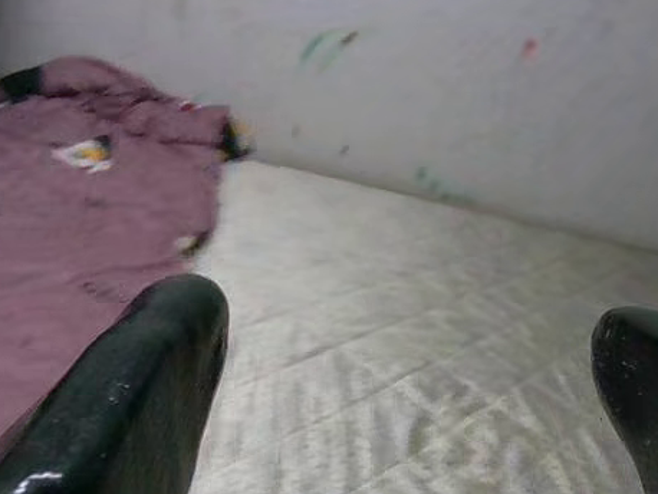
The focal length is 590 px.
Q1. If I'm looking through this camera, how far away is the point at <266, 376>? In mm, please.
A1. About 693 millimetres from the camera.

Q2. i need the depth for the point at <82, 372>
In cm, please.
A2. It's 7.1 centimetres away.

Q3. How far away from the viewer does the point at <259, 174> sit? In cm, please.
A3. I'd say 127.9 centimetres.

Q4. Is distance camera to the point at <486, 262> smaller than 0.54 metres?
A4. No.

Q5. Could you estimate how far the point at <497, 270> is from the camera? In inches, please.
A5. Its depth is about 44.1 inches.

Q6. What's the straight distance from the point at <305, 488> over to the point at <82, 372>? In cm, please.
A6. roughly 53.3 centimetres

